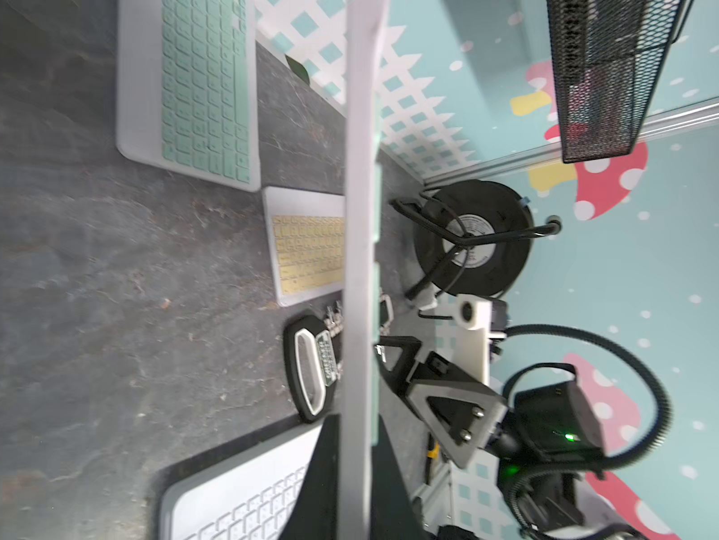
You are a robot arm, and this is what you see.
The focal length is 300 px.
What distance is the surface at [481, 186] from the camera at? 60.1 centimeters.
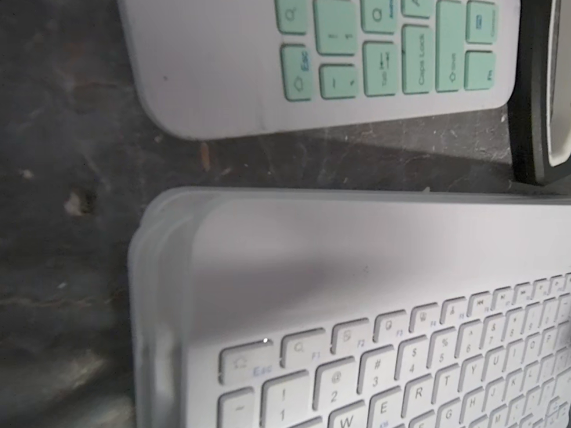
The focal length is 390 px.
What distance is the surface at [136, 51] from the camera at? 9.2 centimeters.
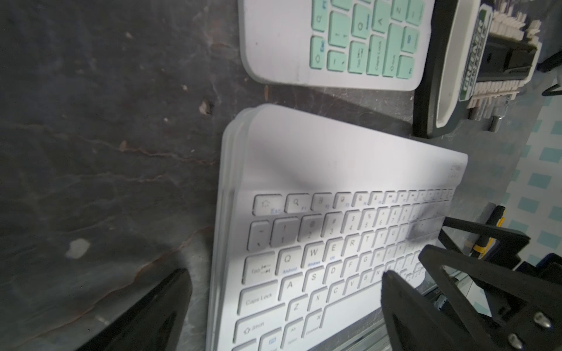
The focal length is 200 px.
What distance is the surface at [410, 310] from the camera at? 7.4 centimeters.
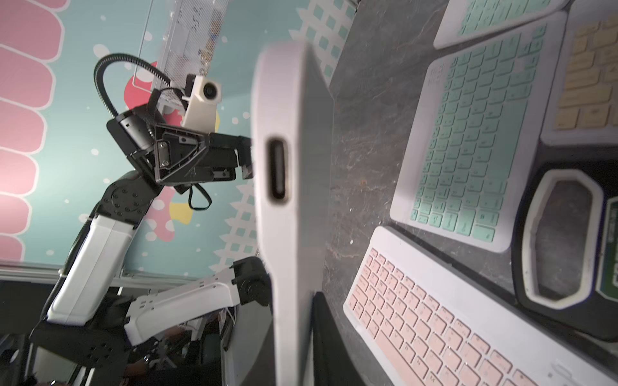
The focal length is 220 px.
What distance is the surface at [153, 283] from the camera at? 69.0 centimeters.
